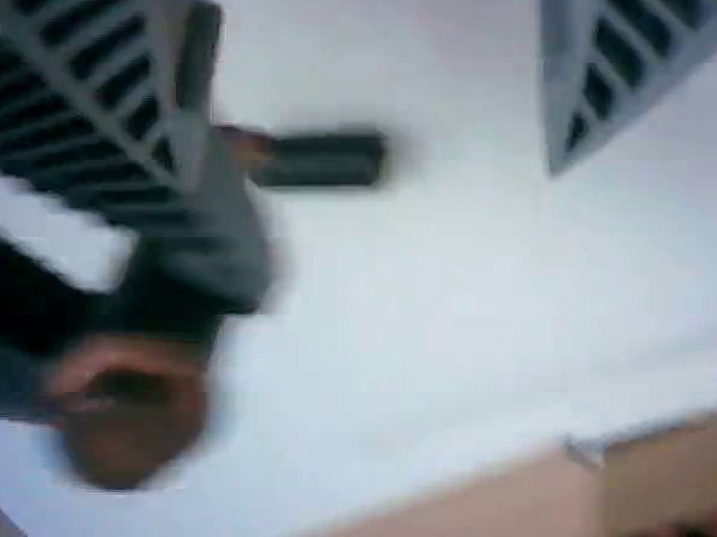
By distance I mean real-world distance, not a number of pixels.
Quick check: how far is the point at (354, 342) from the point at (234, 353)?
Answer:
Roughly 68 mm.
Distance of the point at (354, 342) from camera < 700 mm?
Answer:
Yes.
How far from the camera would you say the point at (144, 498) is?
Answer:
270 mm.
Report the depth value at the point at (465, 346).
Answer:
That's 331 mm.
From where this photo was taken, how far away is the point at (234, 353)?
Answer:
I'd estimate 306 mm.
